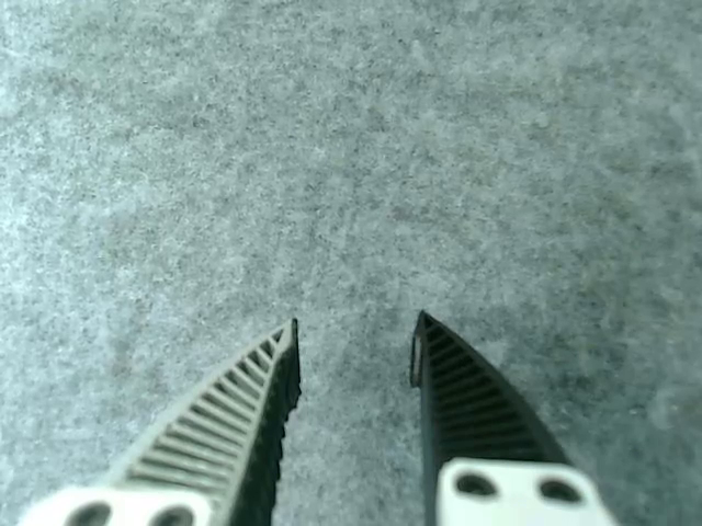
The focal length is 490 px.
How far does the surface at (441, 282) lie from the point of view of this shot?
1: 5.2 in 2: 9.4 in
1
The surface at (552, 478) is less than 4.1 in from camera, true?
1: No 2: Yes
2
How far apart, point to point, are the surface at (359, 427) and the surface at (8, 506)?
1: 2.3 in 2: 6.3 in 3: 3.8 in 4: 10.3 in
3
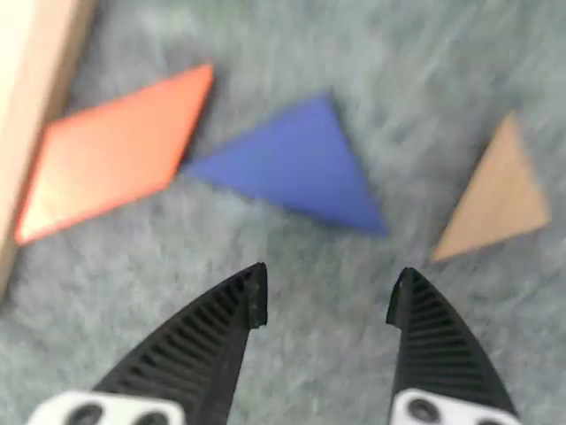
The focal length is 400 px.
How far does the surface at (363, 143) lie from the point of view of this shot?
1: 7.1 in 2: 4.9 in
2
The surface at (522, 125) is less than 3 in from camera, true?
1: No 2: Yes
1
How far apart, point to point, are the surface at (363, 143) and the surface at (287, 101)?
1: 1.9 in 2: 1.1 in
2
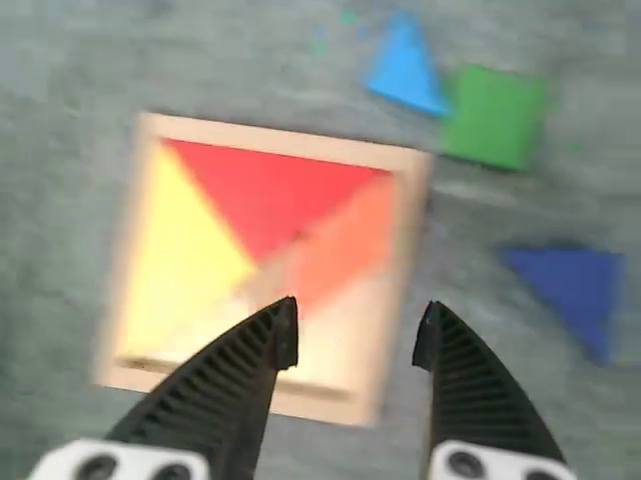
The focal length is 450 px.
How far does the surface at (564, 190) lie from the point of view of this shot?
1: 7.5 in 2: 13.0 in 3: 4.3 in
1
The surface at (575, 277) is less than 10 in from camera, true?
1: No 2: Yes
2
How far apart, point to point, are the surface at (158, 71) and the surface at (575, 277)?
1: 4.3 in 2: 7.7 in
2
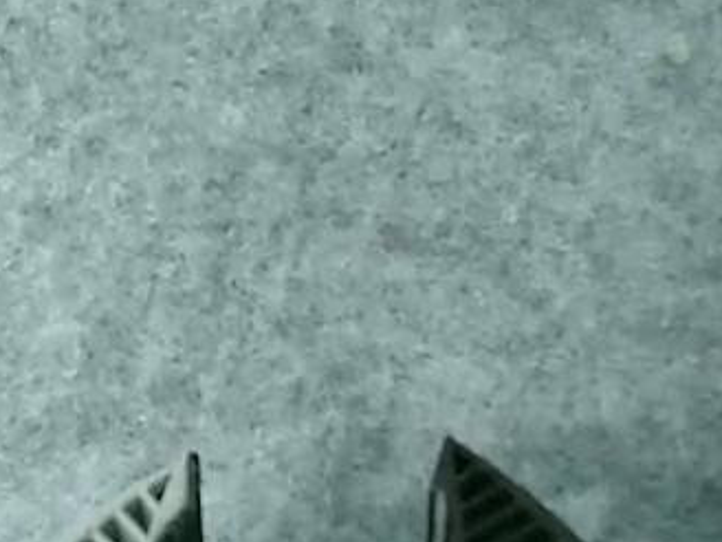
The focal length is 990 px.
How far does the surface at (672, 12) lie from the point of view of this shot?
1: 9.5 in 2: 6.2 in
2
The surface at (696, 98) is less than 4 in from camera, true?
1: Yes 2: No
2
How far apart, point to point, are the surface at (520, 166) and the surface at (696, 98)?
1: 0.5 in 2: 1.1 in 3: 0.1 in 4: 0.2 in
2
